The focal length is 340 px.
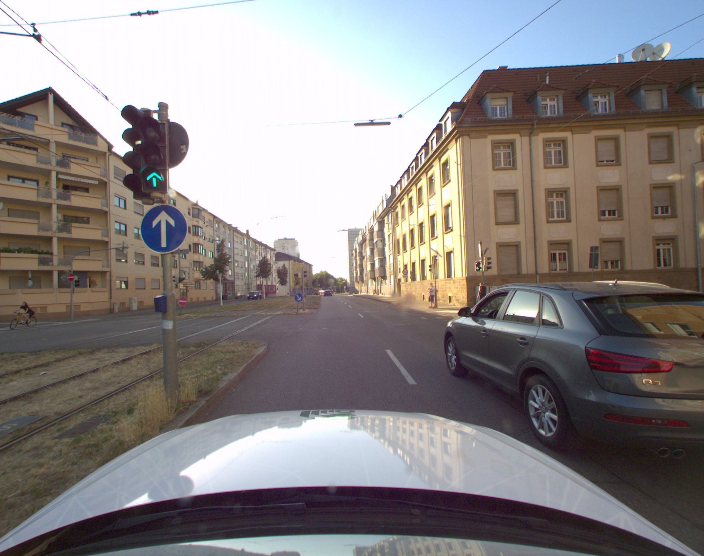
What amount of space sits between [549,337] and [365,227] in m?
70.4

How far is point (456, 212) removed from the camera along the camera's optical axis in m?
23.6

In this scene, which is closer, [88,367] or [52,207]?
[88,367]

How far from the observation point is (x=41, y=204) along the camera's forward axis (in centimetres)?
2607

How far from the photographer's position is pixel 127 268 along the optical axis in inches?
1315

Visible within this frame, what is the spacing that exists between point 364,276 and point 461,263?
54.3 meters

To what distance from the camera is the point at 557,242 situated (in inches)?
903

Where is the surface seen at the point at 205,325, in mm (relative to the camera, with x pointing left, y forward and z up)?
(6447, 14080, -2045)

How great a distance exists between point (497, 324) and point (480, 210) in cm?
1997

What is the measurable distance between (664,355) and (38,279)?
37.6 meters

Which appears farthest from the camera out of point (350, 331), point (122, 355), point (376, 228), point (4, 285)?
point (376, 228)

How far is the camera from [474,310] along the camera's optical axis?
531 cm

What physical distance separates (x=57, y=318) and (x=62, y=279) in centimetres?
348

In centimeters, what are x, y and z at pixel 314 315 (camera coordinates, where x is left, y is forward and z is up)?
(217, 1880, -212)

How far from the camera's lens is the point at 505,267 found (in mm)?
22875

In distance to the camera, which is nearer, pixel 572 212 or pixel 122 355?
pixel 122 355

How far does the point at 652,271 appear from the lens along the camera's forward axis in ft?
75.7

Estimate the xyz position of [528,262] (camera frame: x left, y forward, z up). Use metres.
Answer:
(-11.18, 22.73, 1.00)

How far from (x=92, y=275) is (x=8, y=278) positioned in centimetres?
573

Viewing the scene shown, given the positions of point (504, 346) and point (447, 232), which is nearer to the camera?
point (504, 346)

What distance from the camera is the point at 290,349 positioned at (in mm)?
8179

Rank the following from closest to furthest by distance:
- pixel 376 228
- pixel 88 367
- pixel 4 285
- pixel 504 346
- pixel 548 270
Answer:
pixel 504 346, pixel 88 367, pixel 548 270, pixel 4 285, pixel 376 228

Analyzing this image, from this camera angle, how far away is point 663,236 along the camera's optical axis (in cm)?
2332
